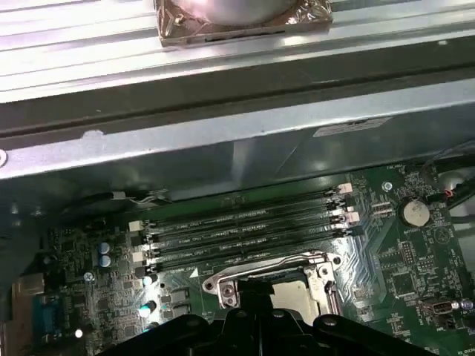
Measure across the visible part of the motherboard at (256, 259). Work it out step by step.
True size: about 31.1 cm
Opposite edges: (42, 259), (462, 259)
Size in the image = 462 - 42 = 420 px
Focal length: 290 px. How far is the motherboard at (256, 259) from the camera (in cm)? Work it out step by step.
Depth = focal length * true size / size in the image = 290 * 31.1 / 420 = 21.5 cm
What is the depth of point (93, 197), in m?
0.16
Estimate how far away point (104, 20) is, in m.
0.27
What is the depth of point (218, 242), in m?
0.22
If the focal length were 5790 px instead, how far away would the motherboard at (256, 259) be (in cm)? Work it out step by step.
Depth = focal length * true size / size in the image = 5790 * 31.1 / 420 = 428.7 cm
